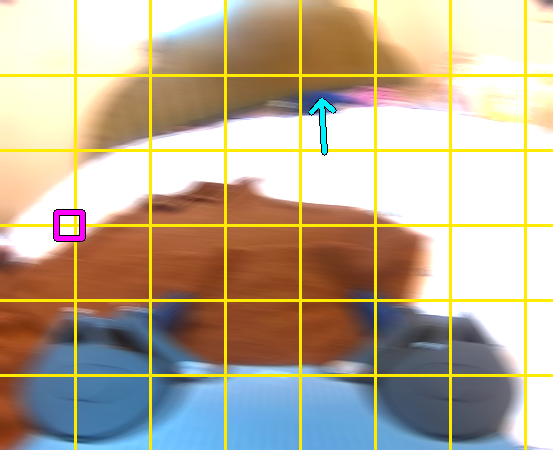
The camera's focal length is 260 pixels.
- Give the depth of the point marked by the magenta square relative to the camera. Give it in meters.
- 0.303 m
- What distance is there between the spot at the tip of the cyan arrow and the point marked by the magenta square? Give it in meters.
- 0.794 m
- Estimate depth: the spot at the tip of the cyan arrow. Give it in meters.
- 0.774 m
